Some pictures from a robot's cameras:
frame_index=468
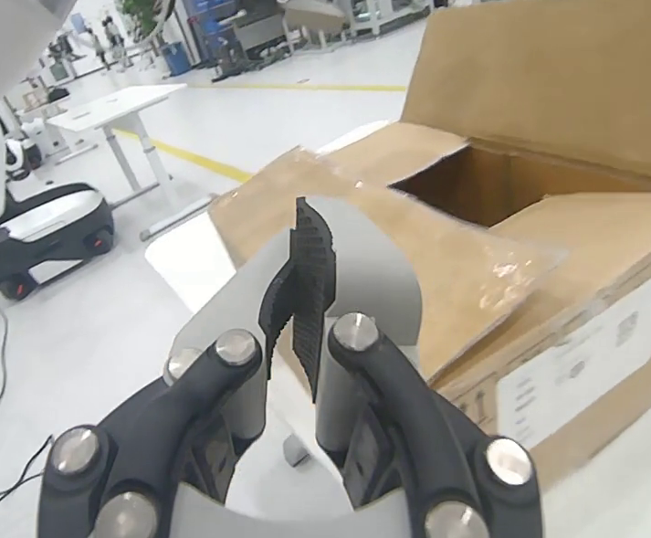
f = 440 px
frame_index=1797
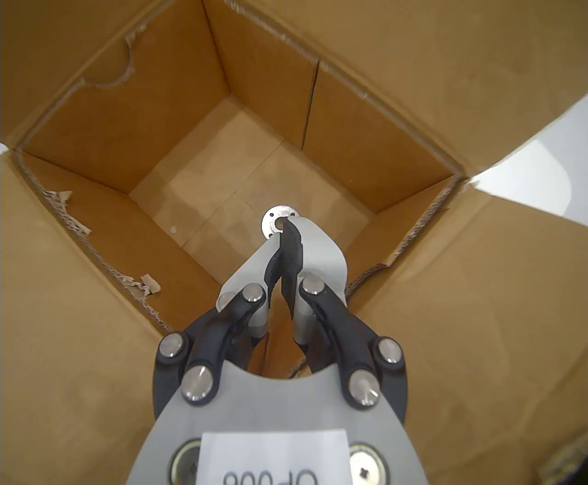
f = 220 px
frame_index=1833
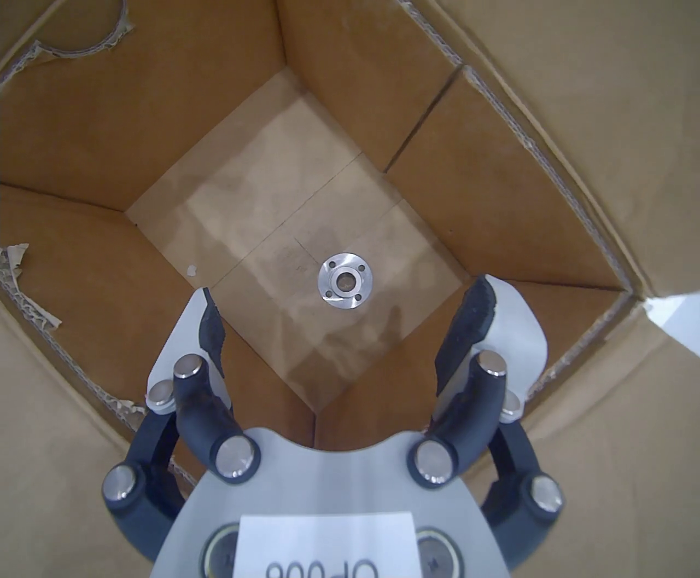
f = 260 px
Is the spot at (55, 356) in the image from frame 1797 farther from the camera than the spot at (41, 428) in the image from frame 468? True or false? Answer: false
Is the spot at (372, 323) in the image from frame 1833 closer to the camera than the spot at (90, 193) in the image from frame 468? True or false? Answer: true
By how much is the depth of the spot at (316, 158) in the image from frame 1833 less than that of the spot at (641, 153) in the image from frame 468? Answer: 0.05 m
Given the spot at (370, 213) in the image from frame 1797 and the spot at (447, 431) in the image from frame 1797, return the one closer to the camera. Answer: the spot at (447, 431) in the image from frame 1797
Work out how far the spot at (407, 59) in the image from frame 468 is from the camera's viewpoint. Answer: 3.62 m
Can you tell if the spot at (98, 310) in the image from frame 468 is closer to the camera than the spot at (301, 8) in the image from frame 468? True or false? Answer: false
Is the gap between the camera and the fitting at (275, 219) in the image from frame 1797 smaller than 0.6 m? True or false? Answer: true
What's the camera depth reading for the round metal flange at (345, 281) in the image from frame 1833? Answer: 0.26 m
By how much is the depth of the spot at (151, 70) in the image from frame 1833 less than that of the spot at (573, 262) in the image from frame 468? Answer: 0.09 m
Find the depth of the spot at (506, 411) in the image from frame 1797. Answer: 0.10 m
